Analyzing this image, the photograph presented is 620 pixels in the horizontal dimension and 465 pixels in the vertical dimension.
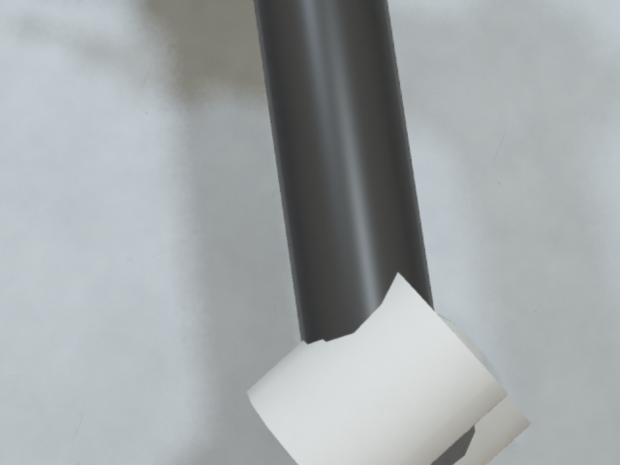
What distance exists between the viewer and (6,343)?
3.449 feet

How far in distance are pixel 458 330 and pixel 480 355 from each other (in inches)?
0.89

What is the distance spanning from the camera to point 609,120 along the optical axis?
3.438ft

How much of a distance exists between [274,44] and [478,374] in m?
0.18

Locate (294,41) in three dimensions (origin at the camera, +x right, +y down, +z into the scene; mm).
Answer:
(-7, -88, 693)

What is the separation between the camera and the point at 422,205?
1049mm

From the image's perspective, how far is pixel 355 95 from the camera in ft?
2.25

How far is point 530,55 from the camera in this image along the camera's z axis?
104.7cm

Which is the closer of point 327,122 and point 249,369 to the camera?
point 327,122

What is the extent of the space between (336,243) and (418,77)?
0.39 metres

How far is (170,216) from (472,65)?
23.3 centimetres

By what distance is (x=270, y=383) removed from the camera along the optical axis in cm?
68.5

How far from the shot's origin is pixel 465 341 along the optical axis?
1016 millimetres

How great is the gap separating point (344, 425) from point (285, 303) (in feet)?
1.29

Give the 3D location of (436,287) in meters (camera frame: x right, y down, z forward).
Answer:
(0.088, 0.038, 1.051)

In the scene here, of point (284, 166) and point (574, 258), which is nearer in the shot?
point (284, 166)

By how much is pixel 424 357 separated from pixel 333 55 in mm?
143

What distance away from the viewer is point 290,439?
0.66 m

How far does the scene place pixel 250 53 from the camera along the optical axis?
3.433ft

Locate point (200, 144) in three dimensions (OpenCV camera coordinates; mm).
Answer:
(-76, -61, 1048)

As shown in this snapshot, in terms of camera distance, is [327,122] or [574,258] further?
[574,258]
